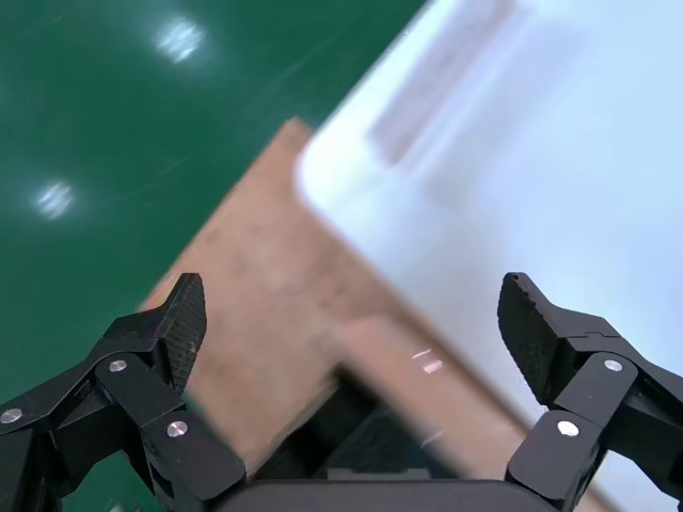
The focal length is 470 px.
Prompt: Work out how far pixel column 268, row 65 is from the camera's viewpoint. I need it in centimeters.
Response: About 49 centimeters from the camera.

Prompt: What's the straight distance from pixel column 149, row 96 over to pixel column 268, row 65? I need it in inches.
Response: Approximately 6 inches.

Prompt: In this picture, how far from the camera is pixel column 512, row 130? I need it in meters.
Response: Estimated at 0.43 meters.

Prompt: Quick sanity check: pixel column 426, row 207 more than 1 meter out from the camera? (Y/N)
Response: N

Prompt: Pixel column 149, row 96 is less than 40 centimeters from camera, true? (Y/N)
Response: N

